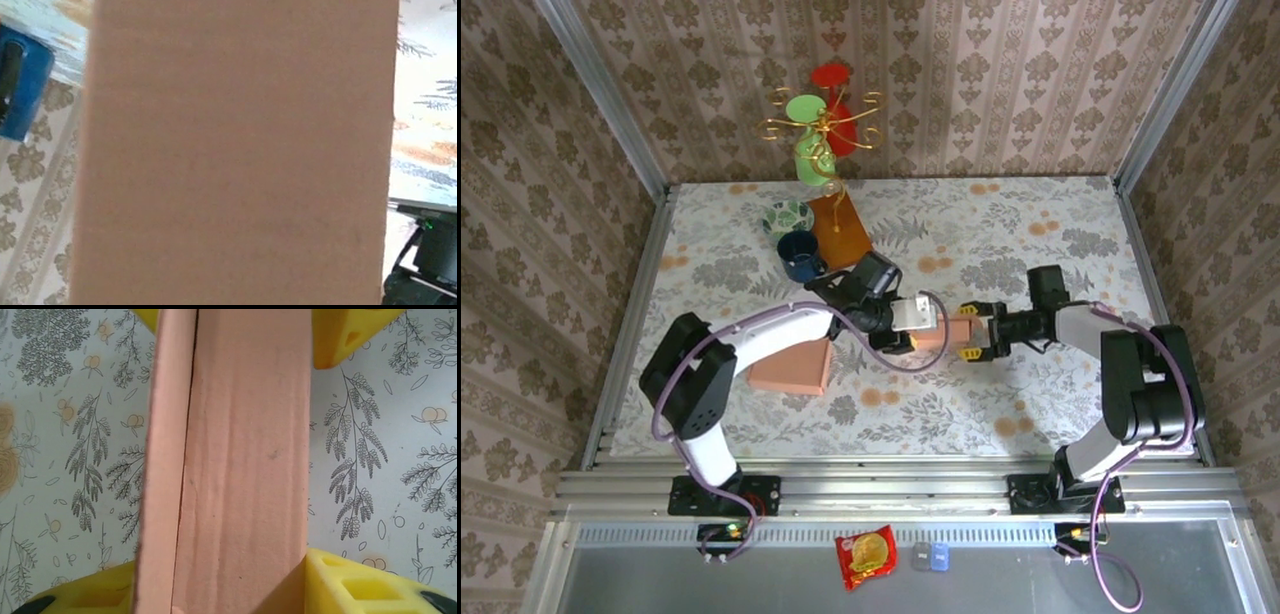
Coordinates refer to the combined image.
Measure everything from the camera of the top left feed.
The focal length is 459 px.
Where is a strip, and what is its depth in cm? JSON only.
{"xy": [235, 147], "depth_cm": 5.6}
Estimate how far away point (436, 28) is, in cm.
11.1
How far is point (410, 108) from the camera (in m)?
0.182
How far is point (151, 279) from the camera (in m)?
0.055
